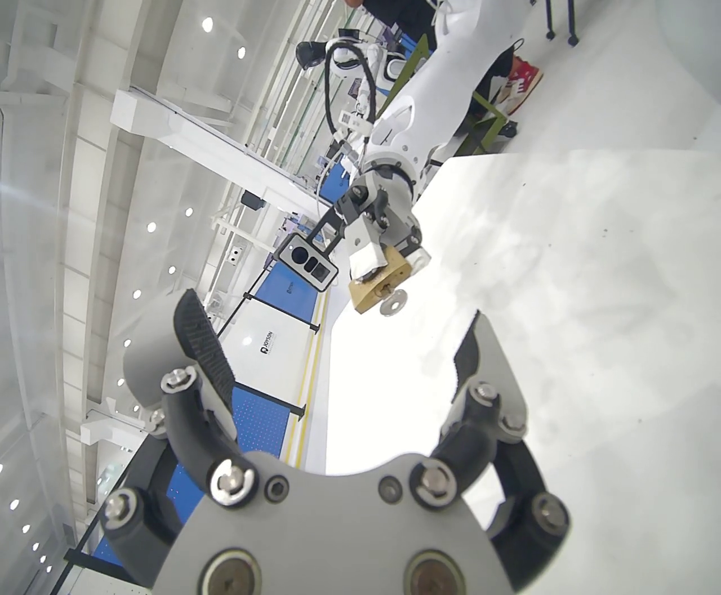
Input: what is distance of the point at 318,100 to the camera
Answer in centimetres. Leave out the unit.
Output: 468.2
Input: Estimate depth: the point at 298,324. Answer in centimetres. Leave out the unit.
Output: 387.8
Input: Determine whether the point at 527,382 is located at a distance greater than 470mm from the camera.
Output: no
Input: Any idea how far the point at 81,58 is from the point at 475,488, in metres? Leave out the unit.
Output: 4.603
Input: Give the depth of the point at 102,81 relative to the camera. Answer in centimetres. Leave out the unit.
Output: 266.5
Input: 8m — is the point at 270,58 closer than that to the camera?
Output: yes
